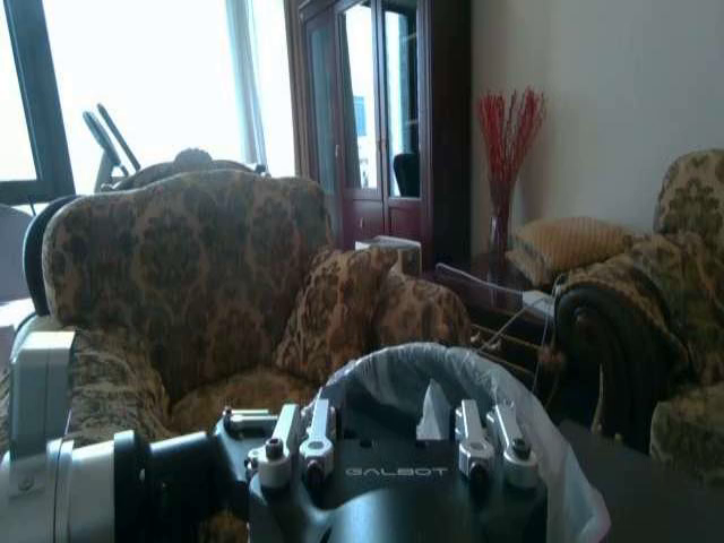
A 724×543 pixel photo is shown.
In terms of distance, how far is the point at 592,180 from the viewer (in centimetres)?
199.1

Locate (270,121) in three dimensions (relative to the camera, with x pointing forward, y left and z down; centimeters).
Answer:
(357.9, 92.7, -115.3)

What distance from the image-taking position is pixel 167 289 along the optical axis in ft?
3.98

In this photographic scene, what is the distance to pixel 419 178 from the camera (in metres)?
2.50

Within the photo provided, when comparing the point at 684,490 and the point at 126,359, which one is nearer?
the point at 684,490

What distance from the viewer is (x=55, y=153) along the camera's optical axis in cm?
257.2

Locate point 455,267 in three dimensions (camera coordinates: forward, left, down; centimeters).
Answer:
(215.8, -52.2, -5.3)

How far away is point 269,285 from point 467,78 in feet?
5.83

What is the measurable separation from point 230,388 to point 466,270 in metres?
1.37

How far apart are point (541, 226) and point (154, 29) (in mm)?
3164

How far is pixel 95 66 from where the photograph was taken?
2791 mm

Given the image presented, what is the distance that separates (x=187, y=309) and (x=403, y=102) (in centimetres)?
179.1

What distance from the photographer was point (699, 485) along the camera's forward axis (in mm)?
702

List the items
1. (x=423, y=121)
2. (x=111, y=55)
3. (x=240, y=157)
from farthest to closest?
(x=240, y=157) → (x=111, y=55) → (x=423, y=121)

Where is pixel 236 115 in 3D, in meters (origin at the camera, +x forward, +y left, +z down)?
(3.470, 1.221, -1.160)

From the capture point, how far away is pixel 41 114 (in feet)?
8.20

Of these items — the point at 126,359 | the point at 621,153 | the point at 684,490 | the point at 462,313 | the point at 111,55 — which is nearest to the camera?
the point at 684,490

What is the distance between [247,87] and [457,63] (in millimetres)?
2000

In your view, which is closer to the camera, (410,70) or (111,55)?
(410,70)

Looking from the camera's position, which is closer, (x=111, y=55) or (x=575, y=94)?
(x=575, y=94)

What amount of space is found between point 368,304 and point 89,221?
865mm

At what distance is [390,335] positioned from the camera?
1.20 m

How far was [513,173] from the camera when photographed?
2.19m
